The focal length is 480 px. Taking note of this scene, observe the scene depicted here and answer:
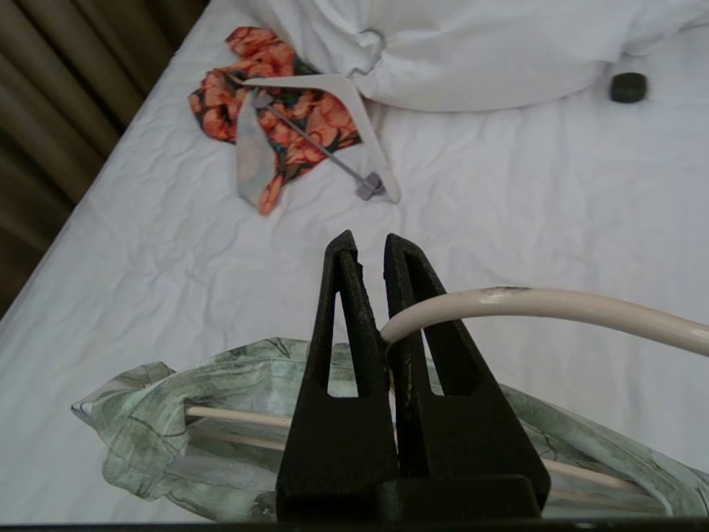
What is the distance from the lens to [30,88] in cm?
141.0

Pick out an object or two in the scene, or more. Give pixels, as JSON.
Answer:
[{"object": "hanger", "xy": [574, 310]}]

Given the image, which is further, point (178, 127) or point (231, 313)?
point (178, 127)

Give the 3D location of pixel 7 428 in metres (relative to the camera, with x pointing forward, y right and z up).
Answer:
(0.775, -0.587, -0.274)

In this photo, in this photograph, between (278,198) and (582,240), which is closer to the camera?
(582,240)

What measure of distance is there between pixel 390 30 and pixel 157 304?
2.044ft

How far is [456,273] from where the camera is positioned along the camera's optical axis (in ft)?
2.396

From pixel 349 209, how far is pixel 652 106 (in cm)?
53.7

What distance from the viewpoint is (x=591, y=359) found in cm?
63.1

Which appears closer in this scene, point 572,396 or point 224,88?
point 572,396

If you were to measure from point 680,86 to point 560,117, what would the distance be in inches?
8.04

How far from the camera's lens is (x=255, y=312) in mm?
769

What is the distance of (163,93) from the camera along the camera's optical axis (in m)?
1.085

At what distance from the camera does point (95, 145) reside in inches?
63.85

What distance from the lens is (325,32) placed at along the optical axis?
0.878m

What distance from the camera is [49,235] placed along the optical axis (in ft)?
5.546

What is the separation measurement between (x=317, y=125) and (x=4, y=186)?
1.260 metres

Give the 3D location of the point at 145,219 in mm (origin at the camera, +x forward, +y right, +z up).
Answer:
(913, -408, 91)
